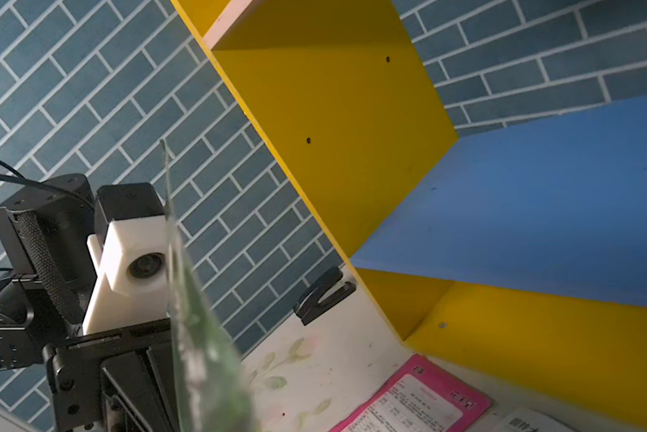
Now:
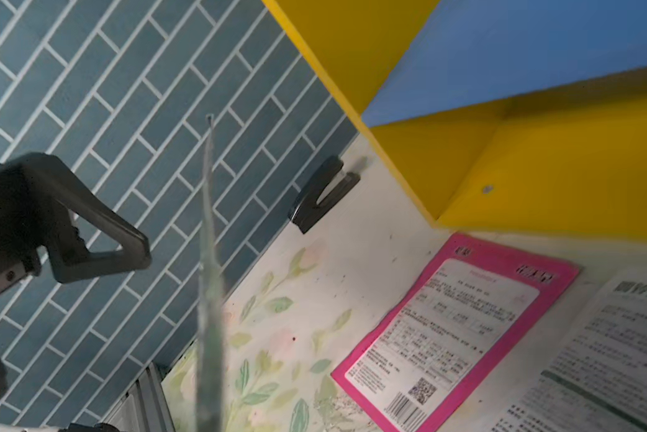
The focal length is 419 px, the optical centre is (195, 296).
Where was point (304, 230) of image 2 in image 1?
[305, 322]
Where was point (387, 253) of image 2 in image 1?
[364, 359]
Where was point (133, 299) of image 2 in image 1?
hidden
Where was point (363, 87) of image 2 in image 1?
[352, 239]
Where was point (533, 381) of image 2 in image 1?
out of view
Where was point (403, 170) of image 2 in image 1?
[379, 300]
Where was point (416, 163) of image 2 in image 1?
[389, 297]
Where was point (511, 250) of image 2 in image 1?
[450, 377]
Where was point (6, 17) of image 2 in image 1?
[93, 123]
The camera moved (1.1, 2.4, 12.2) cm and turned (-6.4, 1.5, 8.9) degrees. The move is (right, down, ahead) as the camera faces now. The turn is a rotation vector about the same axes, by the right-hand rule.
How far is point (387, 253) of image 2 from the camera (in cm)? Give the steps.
Match in image 1: (364, 359)
Lens distortion: small
Corrected for the turn = (364, 359) rotated by (6.4, -1.5, -8.9) degrees = (354, 286)
Disparity in x = 354 - 387 = -33 px
Pixels from centre = 354 - 195 = 159 px
Depth = (focal length * move right - pixels from centre * move ahead) / disparity = (419 * 1.1 - 159 * 12.2) / (-33) = (460.9 - 1939.8) / (-33) = -1478.9 / (-33) = 44.8 cm
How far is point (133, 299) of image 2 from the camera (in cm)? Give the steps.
Match in image 1: hidden, so can't triangulate
Depth ≈ 72.2 cm
